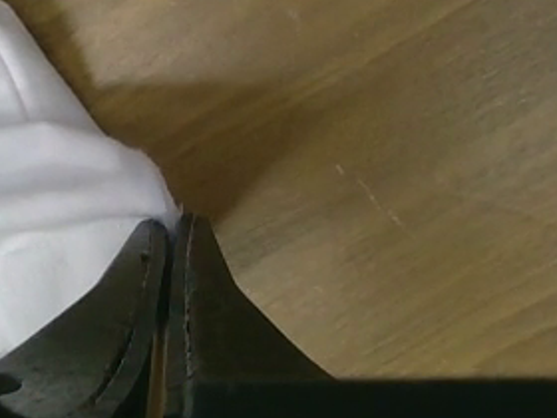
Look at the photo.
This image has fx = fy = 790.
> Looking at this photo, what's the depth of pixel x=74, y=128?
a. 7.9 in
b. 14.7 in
a
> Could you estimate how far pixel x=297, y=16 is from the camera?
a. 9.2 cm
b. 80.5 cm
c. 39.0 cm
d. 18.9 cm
d
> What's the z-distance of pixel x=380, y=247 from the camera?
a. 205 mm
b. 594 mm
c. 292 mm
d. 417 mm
a
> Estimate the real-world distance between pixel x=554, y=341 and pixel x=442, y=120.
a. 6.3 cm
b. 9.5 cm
a
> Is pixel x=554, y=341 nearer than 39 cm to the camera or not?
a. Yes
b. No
a
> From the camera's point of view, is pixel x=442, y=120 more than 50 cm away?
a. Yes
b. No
b
